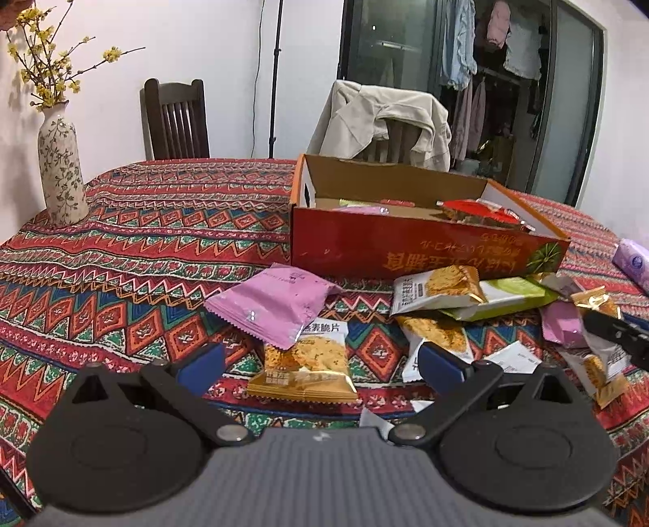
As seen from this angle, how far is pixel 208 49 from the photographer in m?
0.942

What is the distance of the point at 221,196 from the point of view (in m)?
0.454

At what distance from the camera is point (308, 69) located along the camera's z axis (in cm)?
154.7

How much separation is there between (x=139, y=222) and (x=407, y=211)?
1.318 ft

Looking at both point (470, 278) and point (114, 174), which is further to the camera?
point (114, 174)

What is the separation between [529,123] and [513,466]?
4133 millimetres

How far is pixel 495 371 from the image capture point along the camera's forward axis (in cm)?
8.4

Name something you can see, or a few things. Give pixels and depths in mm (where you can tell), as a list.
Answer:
- flowered vase [61, 174]
- oat crisp packet [306, 365]: 177 mm
- red cardboard box [410, 249]: 270 mm
- pink packet [274, 304]: 215 mm

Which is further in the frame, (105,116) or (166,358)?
(105,116)

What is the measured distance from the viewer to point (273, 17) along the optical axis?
1279 mm

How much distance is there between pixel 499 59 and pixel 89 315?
3506 millimetres

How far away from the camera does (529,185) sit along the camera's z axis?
210.2cm

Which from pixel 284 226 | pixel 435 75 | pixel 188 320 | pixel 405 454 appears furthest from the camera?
pixel 435 75

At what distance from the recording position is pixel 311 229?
0.848 feet

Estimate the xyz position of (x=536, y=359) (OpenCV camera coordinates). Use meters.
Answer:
(0.172, 0.072, 0.191)

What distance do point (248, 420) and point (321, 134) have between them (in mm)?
1184

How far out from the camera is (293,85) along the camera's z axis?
1576mm

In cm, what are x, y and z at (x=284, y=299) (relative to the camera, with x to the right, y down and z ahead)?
(-2.7, 2.1, 21.7)
